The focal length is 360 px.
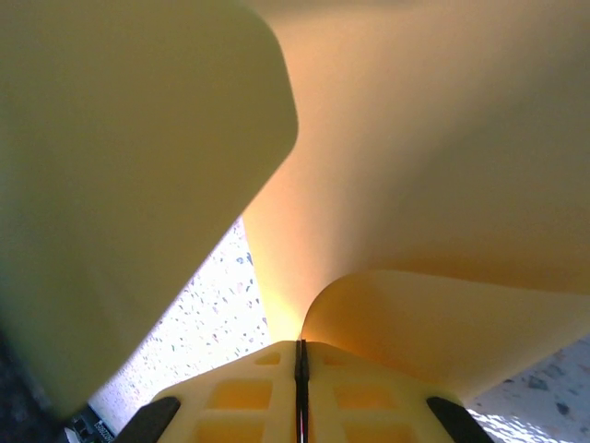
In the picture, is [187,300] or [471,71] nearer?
[471,71]

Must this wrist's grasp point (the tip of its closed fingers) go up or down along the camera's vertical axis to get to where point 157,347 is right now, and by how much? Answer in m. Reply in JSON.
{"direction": "down", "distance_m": 0.032}

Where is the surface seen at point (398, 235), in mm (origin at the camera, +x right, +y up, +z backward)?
(22, -2, -76)

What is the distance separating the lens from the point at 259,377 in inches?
2.76

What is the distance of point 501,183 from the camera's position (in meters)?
0.060

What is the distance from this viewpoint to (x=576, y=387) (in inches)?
2.49

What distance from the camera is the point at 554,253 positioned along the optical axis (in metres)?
0.058

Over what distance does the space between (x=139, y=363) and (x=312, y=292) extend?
0.579ft

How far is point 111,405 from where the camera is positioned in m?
0.325

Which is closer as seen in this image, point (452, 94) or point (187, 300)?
point (452, 94)

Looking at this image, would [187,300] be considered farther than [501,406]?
Yes

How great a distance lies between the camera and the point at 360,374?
71 millimetres

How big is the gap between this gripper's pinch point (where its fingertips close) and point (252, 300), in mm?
34

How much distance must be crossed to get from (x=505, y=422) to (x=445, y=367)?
17 millimetres

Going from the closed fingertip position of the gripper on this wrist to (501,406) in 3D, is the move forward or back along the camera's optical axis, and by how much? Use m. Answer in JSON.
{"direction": "back", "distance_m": 0.019}

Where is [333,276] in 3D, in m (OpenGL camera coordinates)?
(0.009, -0.013, -0.092)

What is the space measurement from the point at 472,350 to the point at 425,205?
3.0cm

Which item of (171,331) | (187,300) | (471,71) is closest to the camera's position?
(471,71)

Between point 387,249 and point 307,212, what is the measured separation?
23 mm

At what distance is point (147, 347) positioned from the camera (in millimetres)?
205

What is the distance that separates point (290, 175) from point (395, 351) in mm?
49

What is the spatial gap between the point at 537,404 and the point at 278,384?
5.0cm

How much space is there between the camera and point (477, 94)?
0.192ft

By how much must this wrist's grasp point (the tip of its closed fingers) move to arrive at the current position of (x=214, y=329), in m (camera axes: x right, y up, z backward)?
(-0.034, -0.008, -0.052)

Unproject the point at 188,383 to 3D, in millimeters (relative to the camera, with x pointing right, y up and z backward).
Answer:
(-20, -30, -68)

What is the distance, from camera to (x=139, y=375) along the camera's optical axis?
0.770 ft

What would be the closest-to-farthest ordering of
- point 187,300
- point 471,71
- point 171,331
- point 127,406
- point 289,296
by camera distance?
point 471,71 < point 289,296 < point 187,300 < point 171,331 < point 127,406
